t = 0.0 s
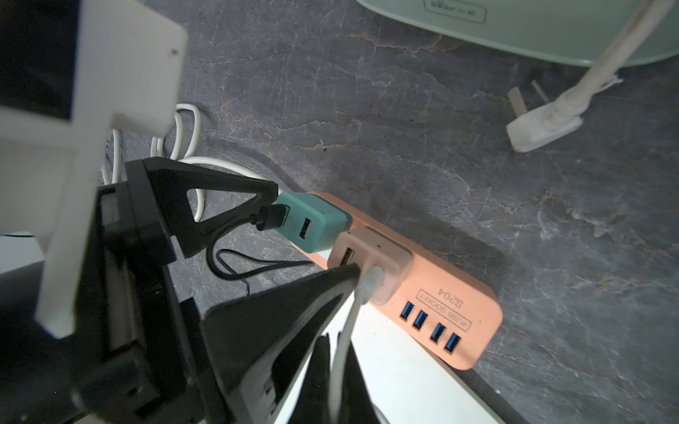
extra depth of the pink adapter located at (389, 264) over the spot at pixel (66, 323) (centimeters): 5.6
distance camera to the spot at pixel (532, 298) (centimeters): 15.7
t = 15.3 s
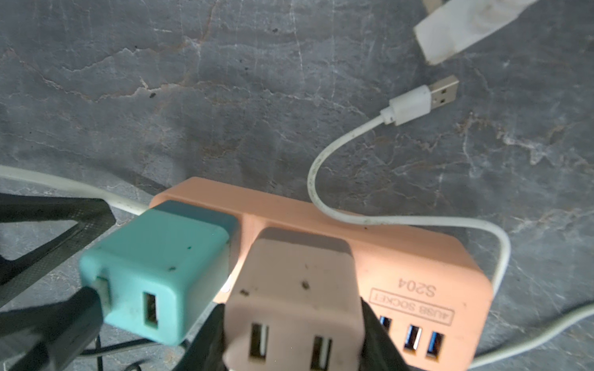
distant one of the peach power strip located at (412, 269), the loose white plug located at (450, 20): peach power strip
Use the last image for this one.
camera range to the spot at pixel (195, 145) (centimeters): 15.6
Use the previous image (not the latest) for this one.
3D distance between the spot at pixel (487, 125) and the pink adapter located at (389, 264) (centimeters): 12.3
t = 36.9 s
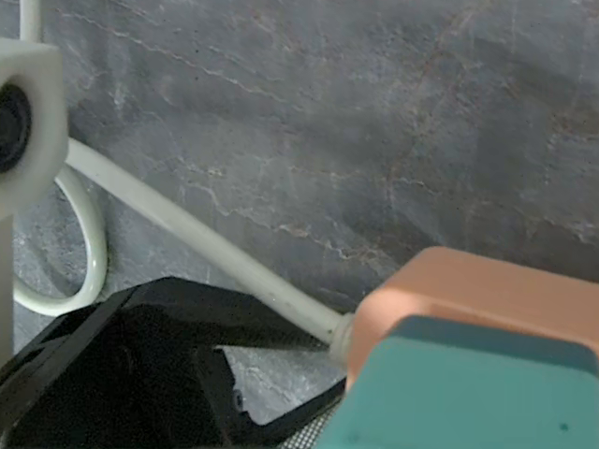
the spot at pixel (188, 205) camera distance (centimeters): 25.4
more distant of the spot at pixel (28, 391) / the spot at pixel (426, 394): spot at pixel (28, 391)
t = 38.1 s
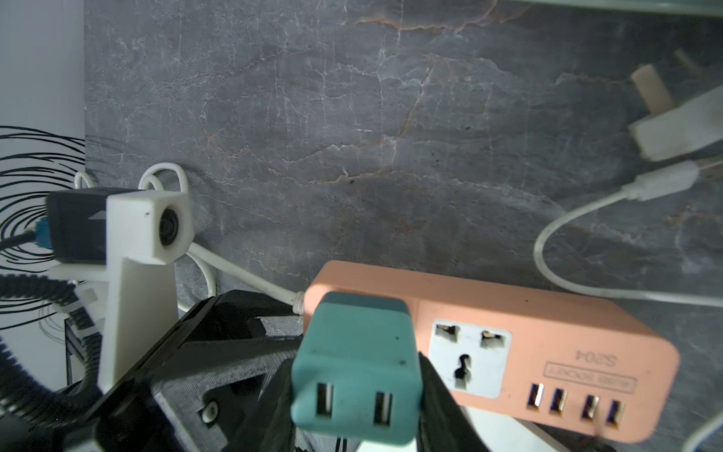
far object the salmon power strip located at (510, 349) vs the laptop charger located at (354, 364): salmon power strip
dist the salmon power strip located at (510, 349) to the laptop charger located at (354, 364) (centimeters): 7.1
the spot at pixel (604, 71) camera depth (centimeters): 12.4
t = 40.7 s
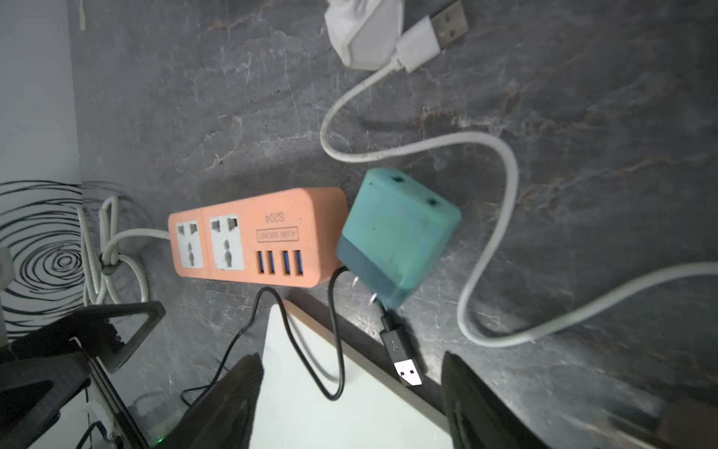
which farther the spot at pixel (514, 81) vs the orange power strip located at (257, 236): orange power strip located at (257, 236)
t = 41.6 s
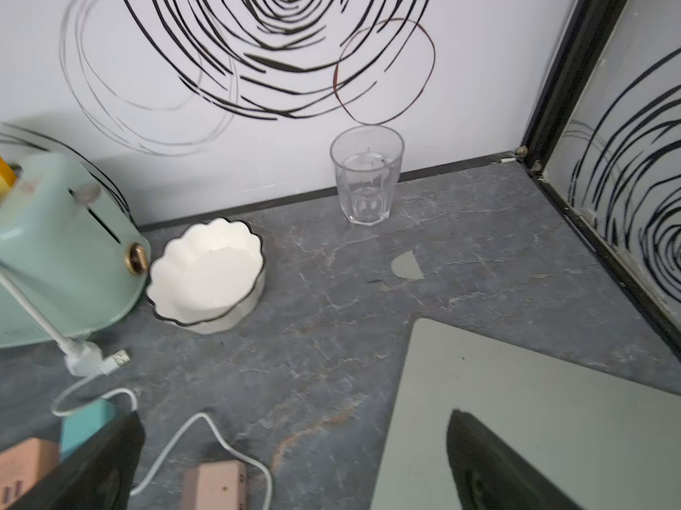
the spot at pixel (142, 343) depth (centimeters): 34.1
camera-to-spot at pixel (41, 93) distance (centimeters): 33.6
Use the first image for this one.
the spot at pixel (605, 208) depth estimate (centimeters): 14.2
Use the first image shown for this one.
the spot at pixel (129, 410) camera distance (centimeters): 6.8
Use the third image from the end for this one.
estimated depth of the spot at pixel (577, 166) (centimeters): 13.3
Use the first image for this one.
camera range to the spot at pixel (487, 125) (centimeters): 16.9
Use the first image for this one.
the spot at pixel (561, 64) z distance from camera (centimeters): 15.1
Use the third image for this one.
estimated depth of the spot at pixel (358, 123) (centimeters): 19.0
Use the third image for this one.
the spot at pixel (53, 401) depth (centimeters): 15.9
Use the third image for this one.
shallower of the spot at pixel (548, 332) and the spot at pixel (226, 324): spot at pixel (548, 332)
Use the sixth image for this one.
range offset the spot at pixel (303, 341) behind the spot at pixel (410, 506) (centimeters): 9.1
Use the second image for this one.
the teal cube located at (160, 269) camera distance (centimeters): 8.9
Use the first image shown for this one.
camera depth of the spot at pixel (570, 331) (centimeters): 14.8
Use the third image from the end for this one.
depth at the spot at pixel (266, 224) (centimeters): 22.7
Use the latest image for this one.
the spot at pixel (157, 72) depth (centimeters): 34.8
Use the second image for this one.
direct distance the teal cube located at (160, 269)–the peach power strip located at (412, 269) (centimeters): 9.3
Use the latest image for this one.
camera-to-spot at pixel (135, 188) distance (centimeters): 44.7
